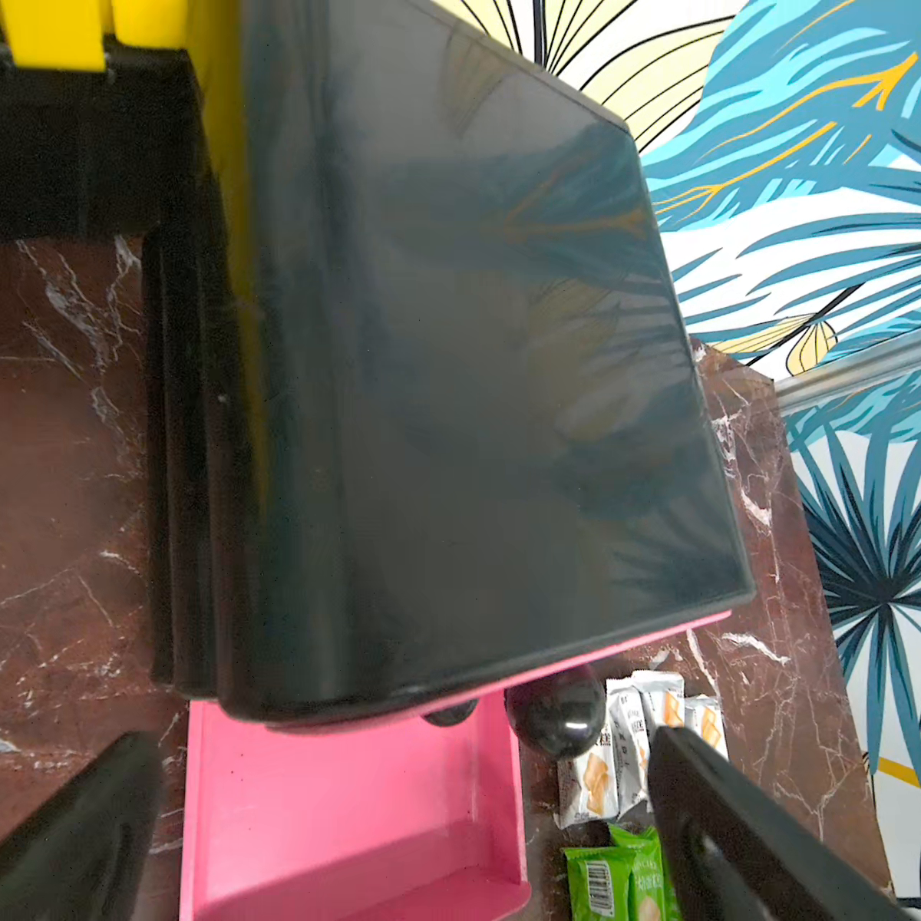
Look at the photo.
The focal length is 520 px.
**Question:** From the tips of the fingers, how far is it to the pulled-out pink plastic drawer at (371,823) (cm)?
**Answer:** About 20.8 cm.

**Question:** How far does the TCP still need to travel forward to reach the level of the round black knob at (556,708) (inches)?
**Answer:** About 1.8 in.

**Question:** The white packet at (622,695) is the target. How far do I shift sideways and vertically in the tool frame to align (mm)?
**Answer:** Right: 157 mm and down: 219 mm.

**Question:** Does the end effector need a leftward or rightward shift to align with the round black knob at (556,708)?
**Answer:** Right.

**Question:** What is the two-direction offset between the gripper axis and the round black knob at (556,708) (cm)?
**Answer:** Right: 4.7 cm and down: 4.7 cm.

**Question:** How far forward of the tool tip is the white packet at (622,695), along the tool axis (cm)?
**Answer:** About 19.4 cm.

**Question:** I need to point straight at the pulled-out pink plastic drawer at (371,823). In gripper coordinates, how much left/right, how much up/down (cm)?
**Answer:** Left: 1.6 cm and down: 18.5 cm.

